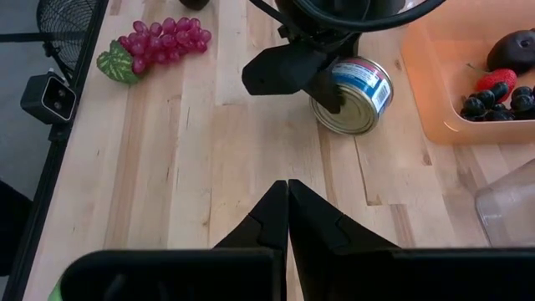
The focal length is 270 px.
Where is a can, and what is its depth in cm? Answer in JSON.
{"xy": [357, 84], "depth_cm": 27.0}
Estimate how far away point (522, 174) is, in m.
0.318
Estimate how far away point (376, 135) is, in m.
0.342
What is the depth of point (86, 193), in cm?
31.7
